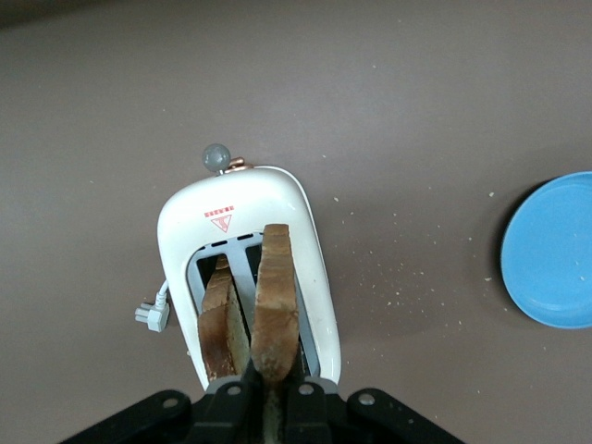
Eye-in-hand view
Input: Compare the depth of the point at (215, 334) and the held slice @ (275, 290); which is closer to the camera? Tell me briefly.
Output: The held slice @ (275, 290) is nearer the lens.
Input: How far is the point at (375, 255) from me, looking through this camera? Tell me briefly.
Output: The depth is 45.9 cm.
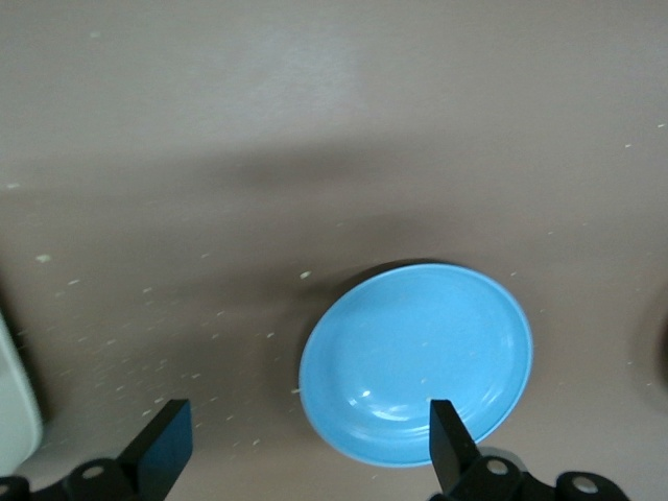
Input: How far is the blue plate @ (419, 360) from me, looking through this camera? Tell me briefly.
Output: The depth is 35.7 cm.
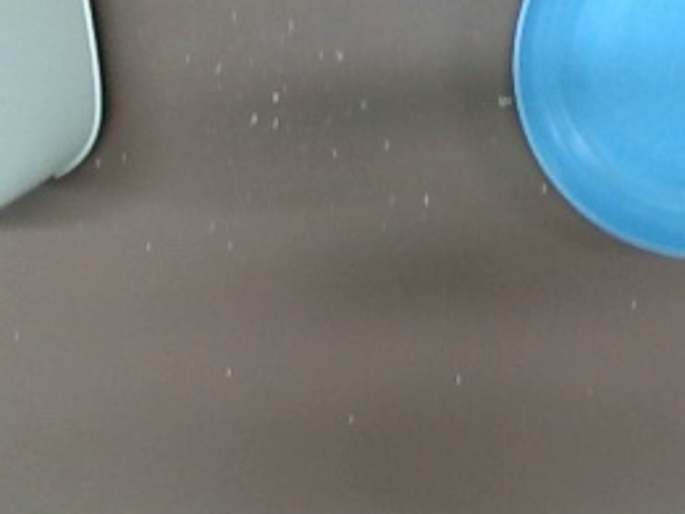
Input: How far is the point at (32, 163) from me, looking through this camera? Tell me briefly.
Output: The depth is 48.1 cm.
